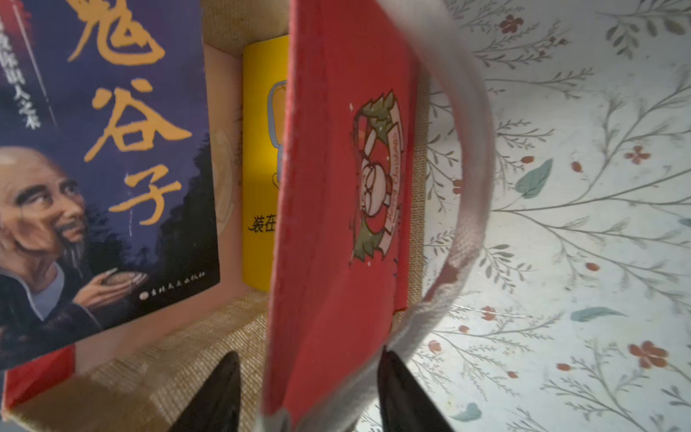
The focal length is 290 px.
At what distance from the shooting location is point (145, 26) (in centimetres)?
11.1

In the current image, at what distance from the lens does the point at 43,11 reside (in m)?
0.093

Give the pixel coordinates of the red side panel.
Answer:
(338, 176)

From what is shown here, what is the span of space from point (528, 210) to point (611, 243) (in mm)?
56

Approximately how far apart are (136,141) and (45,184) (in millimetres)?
38

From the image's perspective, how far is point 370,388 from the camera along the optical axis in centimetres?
7.9

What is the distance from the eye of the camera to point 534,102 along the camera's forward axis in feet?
0.828

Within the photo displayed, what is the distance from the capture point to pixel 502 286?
269 mm

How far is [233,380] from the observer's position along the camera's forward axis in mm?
75

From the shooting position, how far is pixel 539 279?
0.260 metres

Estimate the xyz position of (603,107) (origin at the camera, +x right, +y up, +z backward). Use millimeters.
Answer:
(193, 77, -238)

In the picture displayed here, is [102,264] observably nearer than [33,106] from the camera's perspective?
No

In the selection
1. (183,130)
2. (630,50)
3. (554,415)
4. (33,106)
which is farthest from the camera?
(554,415)

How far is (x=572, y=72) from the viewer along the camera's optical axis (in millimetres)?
243

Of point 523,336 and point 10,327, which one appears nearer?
point 10,327

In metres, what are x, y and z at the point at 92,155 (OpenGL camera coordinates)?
(-0.110, 0.025, -0.113)

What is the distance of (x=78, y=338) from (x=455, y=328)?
28.0cm

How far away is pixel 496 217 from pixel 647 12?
16.5cm
